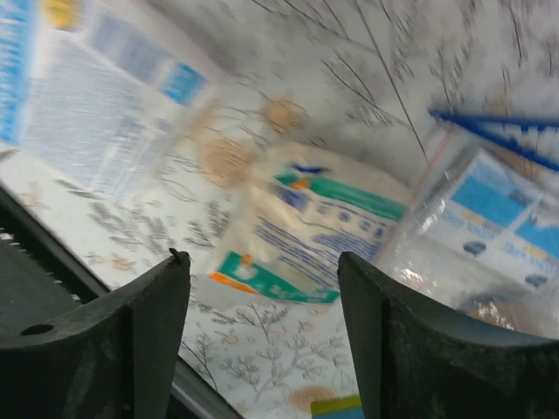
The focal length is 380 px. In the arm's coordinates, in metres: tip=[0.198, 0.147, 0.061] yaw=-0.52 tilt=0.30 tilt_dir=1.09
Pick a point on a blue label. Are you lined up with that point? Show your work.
Blue label: at (183, 83)
Spot straight below the gripper: (265, 200)
Gap right in the image ≈ -0.033 m
Gap up in the image ≈ 0.058 m
Image right, in the arm's axes = (cos(yaw), sin(yaw)) = (cos(-0.52), sin(-0.52)) = (0.868, -0.497)
Image up, in the arm's axes = (-sin(yaw), cos(yaw)) = (0.497, 0.868)
Move = gap right × image right + gap up × image up = -0.033 × (0.868, -0.497) + 0.058 × (0.497, 0.868) = (0.000, 0.067) m
Goal = tip + move = (0.198, 0.147) + (0.000, 0.067) = (0.198, 0.214) m
Distance to move = √(0.000² + 0.067²) = 0.067 m
Lined up (within 0.02 m)? 0.067 ≥ 0.02, so no
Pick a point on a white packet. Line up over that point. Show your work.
White packet: at (322, 209)
Spot straight below the gripper: (265, 200)
Gap right in the image ≈ 0.028 m
Gap up in the image ≈ -0.003 m
Image right, in the arm's axes = (cos(yaw), sin(yaw)) = (cos(-0.52), sin(-0.52)) = (0.868, -0.497)
Image up, in the arm's axes = (-sin(yaw), cos(yaw)) = (0.497, 0.868)
Move = gap right × image right + gap up × image up = 0.028 × (0.868, -0.497) + (-0.003) × (0.497, 0.868) = (0.023, -0.017) m
Goal = tip + move = (0.198, 0.147) + (0.023, -0.017) = (0.221, 0.130) m
Distance to move = √(0.023² + (-0.017)²) = 0.029 m
Lined up already (within 0.02 m)? 0.029 ≥ 0.02, so no
